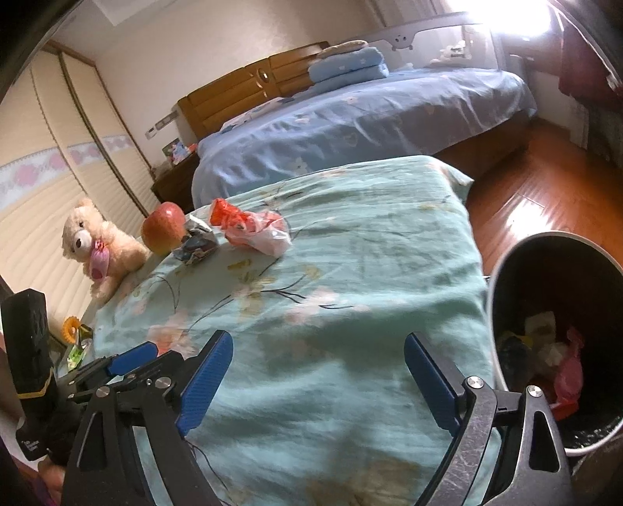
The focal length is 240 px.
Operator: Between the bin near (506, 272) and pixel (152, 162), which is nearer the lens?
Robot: The bin near (506, 272).
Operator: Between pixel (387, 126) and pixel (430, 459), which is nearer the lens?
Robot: Pixel (430, 459).
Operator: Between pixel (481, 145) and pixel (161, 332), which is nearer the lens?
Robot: Pixel (161, 332).
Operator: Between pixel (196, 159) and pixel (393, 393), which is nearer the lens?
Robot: Pixel (393, 393).
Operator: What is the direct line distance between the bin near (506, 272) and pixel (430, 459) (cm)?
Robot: Approx. 15.7 centimetres.
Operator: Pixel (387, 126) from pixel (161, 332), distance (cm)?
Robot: Approx. 64.0 centimetres.
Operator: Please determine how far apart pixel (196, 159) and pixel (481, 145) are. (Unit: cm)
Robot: Approx. 204.2 centimetres.
